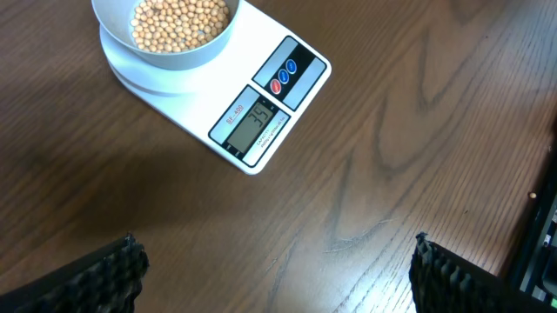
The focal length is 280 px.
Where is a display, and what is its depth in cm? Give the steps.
Position in the image: (259, 116)
Edges: (235, 147), (266, 107)
Size in pixels = sqrt((266 - 235)**2 + (147 - 107)**2) = 51 px
Actual size ~ 5.1 cm
Distance = focal length * actual size / size in pixels = 280 * 5.1 / 51 = 28.0 cm
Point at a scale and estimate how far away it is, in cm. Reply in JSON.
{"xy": [237, 100], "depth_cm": 28.0}
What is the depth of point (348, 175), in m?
0.299
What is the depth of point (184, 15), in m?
0.258
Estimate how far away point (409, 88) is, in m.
0.331
